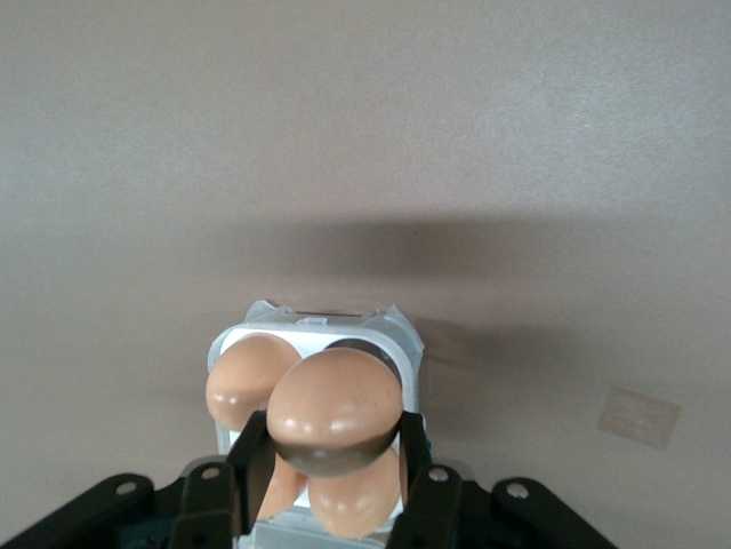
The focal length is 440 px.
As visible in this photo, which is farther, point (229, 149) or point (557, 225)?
point (229, 149)

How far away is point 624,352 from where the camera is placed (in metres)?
0.195

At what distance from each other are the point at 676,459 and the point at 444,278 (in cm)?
13.1

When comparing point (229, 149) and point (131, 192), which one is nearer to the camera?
point (229, 149)

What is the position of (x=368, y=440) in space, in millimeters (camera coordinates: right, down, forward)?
(0, 51, 137)

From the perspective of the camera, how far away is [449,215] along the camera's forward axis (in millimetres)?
206

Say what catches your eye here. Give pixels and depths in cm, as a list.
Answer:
- box (402, 341): 20.5 cm
- held egg (337, 403): 13.5 cm

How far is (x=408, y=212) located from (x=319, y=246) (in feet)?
0.163

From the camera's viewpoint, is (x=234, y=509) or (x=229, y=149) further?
(x=229, y=149)

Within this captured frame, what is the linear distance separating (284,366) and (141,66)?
18.0 cm

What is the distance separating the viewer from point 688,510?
0.654ft

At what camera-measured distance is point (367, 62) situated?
20.3cm

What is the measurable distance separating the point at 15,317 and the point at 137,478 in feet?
0.873

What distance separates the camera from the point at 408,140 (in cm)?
20.5

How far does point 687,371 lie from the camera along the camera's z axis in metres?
0.189

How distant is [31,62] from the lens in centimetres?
25.8

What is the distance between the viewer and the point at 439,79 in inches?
7.72

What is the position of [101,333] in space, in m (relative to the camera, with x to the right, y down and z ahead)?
(-0.172, 0.037, 0.283)
